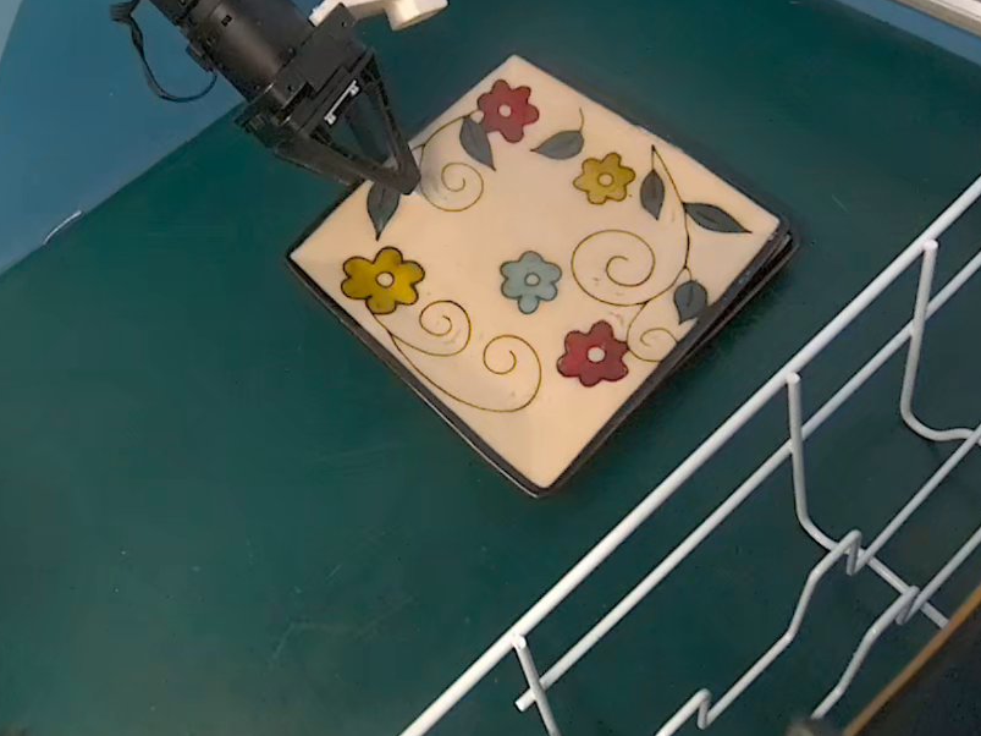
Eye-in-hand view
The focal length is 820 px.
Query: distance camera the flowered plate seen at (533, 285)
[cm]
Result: Maybe 48.4 cm.
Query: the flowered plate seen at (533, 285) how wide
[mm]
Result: About 217 mm across.
